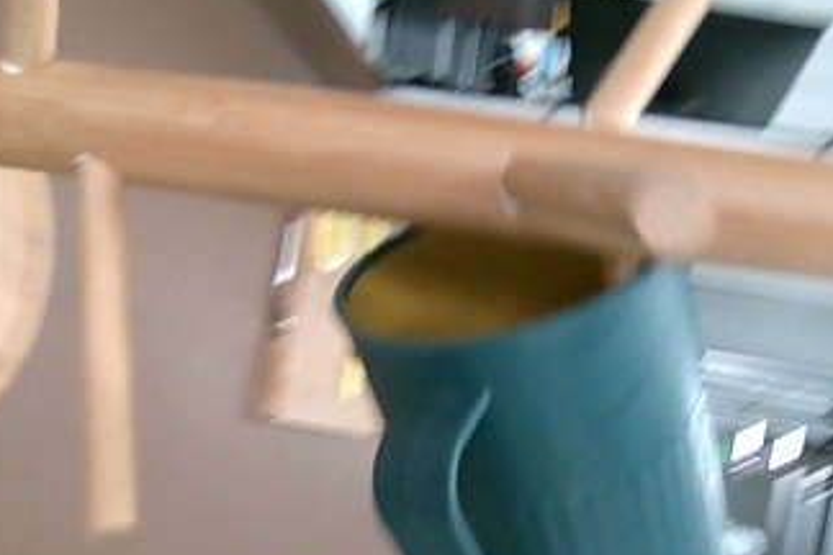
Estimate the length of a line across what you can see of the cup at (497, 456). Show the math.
Real size ≈ 7.6 cm
Edges: (374, 481), (707, 416)
Size in the image = √((707 − 374)² + (481 − 416)²) = 339 px
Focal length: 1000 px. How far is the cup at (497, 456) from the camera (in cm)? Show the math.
Distance = focal length × real size / size in the image = 1000 × 7.6 / 339 = 22.4 cm
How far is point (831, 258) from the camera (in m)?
0.178
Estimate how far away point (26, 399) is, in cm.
44.5
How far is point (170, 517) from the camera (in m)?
0.618
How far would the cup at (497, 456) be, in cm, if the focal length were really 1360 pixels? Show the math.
Distance = focal length × real size / size in the image = 1360 × 7.6 / 339 = 30.5 cm
